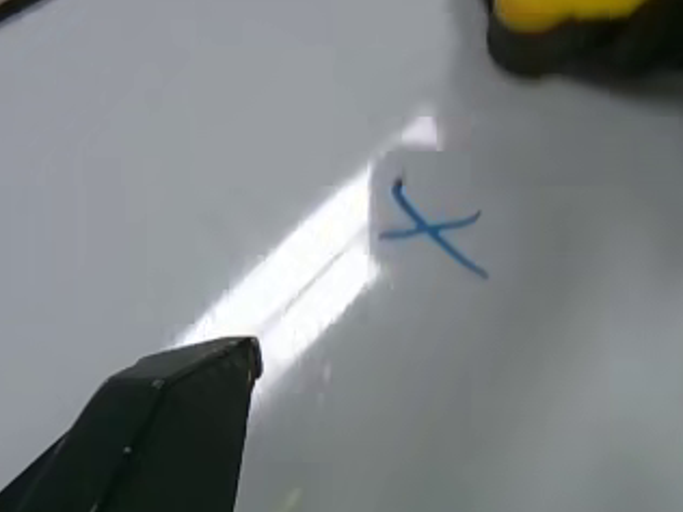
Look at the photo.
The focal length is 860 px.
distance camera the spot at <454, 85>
21.9 cm
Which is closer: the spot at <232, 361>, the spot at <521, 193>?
The spot at <232, 361>
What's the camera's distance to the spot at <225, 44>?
20.6 cm
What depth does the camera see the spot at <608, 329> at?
20.0 cm
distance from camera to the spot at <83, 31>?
19.8 cm
